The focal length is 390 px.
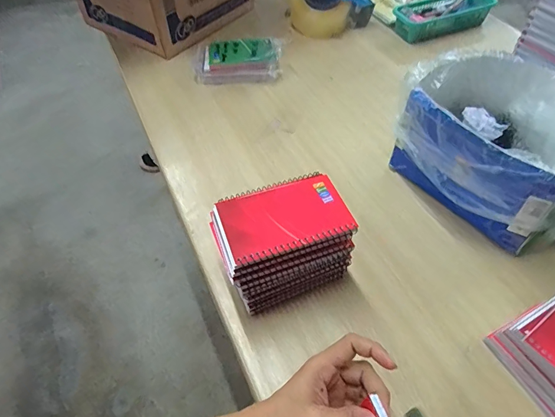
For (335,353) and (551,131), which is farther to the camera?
(551,131)

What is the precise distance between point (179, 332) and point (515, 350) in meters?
1.241

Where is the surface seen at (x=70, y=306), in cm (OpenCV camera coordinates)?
(-81.8, 38.7, 154.0)

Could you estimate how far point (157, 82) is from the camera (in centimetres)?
79.3

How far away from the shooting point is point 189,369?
1.352 metres

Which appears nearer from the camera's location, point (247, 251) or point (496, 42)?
point (247, 251)

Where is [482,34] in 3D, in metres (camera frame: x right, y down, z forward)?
(0.495, -0.420, 0.935)

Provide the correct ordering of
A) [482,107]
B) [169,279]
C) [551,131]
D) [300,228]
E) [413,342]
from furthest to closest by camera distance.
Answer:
[169,279]
[482,107]
[551,131]
[413,342]
[300,228]

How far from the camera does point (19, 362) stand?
1407 millimetres

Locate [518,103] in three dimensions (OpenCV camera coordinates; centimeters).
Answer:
(36.2, -15.8, 58.4)

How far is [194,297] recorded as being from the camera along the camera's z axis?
56.51 inches

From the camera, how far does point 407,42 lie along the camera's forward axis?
0.884 m

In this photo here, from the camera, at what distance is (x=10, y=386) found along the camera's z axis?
1.353 meters

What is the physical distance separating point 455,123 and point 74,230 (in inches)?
71.87

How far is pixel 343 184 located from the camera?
58.4cm

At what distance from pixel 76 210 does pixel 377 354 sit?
1.953 m

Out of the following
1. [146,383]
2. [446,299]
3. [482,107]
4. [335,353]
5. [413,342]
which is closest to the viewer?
[335,353]

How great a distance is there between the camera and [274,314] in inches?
18.01

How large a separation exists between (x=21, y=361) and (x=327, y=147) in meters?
1.424

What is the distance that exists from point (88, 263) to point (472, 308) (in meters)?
1.606

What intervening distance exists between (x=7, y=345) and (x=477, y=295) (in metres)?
1.647

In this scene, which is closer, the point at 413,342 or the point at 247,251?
the point at 247,251

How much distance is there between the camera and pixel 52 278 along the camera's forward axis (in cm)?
163.3
